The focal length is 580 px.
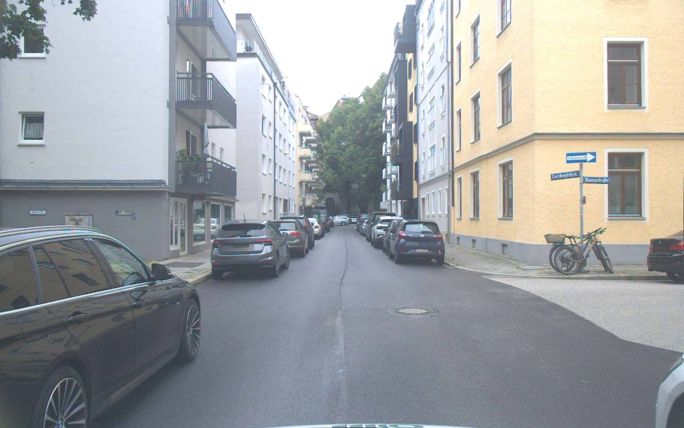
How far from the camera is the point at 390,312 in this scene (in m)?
8.99

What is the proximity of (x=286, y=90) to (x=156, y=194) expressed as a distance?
41.8 meters

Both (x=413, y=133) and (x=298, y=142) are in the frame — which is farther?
(x=298, y=142)

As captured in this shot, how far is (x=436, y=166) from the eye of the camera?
36.0 metres

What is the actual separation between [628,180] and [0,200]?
20.6 m

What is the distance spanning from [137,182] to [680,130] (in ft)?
57.4

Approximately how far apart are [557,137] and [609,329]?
36.6 feet

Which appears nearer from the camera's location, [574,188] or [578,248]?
[578,248]

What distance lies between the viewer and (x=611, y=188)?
1859cm

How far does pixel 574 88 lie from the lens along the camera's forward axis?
59.0 ft

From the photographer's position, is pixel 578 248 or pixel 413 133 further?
pixel 413 133

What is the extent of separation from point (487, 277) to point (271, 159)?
3467 cm

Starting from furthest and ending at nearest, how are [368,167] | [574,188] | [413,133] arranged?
1. [368,167]
2. [413,133]
3. [574,188]

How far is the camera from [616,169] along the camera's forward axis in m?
18.2

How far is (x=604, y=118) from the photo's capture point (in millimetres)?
17976

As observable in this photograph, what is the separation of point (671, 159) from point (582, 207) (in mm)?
3154

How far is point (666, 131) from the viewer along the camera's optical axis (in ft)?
59.1

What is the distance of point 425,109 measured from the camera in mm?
40752

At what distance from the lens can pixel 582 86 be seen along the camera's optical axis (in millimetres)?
17988

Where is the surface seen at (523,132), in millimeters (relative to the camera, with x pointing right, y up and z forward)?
(5860, 2492, 19162)

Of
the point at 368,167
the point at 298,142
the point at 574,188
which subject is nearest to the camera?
the point at 574,188

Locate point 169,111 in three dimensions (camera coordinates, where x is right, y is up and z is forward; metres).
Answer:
(-6.10, 3.21, 19.68)

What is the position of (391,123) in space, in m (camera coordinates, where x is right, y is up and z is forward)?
(4.72, 8.93, 61.79)
